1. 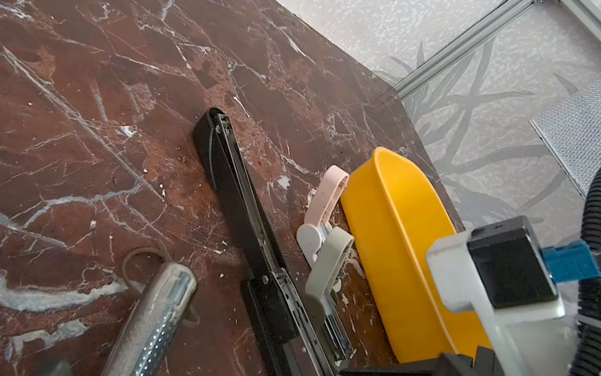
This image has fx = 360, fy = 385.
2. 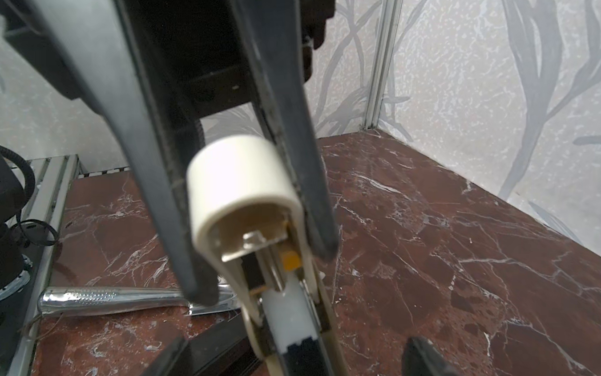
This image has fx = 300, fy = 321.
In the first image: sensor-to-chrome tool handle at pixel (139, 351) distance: 17.2 centimeters
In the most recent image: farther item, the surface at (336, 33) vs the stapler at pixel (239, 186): The surface at (336, 33)
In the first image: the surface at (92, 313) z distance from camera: 18.9 centimeters
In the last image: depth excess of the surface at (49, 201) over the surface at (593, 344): 12.7 centimeters
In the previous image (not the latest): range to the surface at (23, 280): 17.0 centimeters
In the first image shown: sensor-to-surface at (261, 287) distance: 27.5 centimeters
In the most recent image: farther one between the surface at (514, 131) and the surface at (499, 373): The surface at (514, 131)
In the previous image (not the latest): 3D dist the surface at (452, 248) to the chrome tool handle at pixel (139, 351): 15.9 centimeters
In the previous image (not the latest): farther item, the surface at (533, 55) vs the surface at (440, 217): The surface at (533, 55)
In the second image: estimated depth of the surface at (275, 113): 6.2 centimeters
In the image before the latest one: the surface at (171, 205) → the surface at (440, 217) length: 38.3 centimeters
